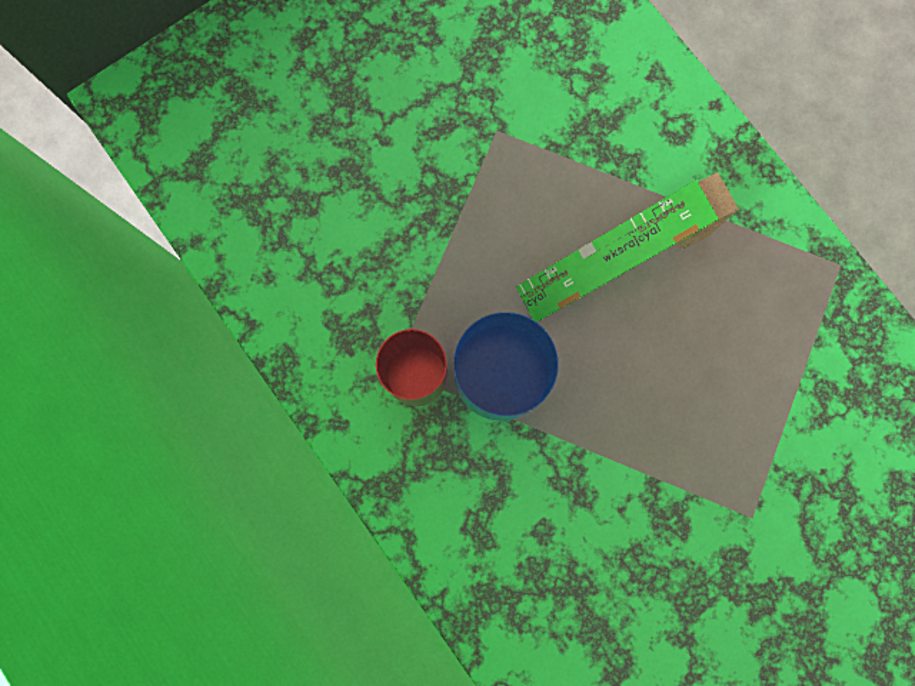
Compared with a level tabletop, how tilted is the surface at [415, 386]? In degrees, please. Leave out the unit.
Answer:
0
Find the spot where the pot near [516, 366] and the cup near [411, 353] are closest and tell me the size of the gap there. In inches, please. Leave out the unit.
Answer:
0.3
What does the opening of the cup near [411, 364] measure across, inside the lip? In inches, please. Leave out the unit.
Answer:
2.8
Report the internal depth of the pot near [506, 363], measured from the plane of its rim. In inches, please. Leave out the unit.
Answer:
3.3
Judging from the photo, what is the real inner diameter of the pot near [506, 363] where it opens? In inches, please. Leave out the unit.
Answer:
4.3
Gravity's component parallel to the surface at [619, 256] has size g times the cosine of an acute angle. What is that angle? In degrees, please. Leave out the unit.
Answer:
63
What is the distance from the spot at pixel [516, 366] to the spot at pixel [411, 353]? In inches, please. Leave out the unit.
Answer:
4.9
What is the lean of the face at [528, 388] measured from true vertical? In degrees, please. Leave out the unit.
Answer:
90
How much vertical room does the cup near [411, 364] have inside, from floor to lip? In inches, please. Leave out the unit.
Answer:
4.3
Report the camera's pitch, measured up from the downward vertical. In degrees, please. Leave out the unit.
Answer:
9
